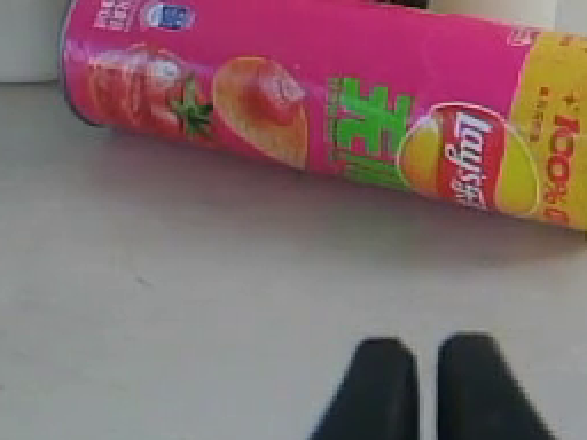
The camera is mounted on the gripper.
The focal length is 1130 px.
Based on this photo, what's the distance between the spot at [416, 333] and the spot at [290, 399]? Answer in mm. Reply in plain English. Somewhere around 46 mm.
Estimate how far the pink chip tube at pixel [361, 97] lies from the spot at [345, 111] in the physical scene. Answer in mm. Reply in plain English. They're about 8 mm apart.
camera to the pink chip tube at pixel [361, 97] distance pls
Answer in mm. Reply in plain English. About 381 mm.
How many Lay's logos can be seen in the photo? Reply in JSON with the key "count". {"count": 1}
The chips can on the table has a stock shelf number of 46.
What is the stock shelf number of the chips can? The chips can's stock shelf number is 46.
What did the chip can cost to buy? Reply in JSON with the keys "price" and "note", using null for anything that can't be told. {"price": null, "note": "The photo doesn't show what the can cost."}
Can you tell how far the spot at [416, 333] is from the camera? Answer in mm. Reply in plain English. The camera is 368 mm from the spot at [416, 333].
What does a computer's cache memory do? Cache memory keeps frequently used data close to the processor so it can be reached faster.
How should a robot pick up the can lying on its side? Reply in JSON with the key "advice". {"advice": "Grip it gently across its round body near the middle, keep it from rolling, and avoid squeezing hard enough to dent it."}
